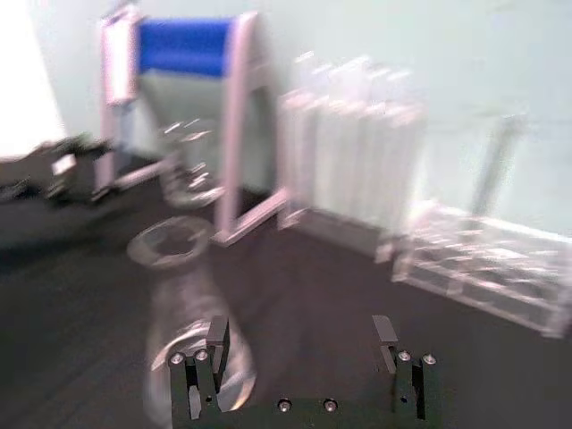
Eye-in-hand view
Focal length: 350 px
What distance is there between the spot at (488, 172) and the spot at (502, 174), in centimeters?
about 1.4 cm
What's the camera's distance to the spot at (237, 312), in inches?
about 14.4 in
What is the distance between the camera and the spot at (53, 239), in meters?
about 0.483 m
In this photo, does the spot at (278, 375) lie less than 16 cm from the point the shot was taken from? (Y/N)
N
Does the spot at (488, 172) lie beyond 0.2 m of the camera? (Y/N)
Y
